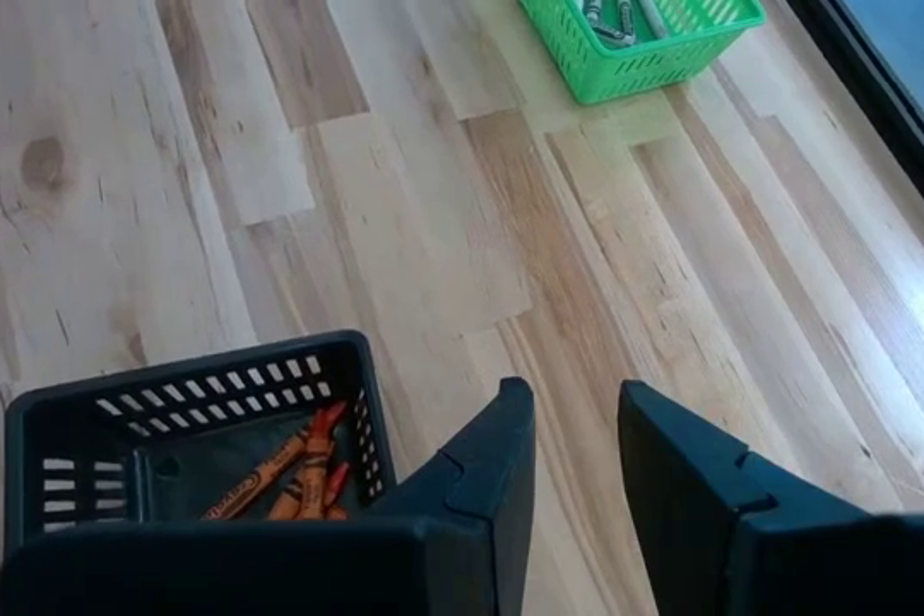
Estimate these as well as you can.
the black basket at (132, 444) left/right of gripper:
Left.
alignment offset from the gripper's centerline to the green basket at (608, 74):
3.0 centimeters right / 6.9 centimeters up.
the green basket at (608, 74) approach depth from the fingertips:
23.0 centimeters.
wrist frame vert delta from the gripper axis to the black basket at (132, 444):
7.1 centimeters down.
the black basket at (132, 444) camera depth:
21.7 centimeters.
